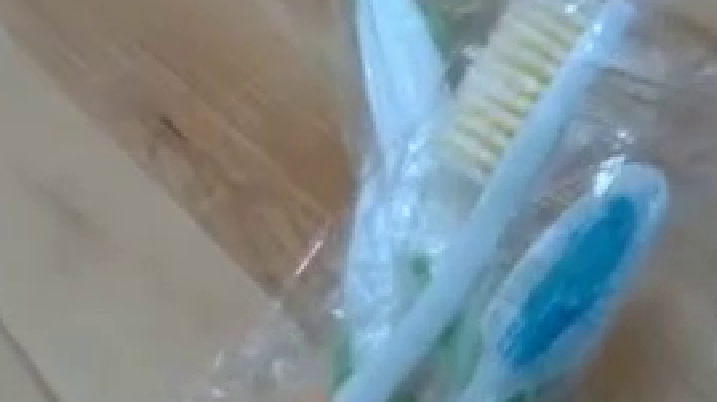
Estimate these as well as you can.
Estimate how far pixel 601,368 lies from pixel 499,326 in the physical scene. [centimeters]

around 1.9 cm

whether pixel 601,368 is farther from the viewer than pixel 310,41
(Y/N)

N

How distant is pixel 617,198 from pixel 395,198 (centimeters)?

around 3.3 cm

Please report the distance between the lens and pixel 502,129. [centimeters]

around 12.8 cm

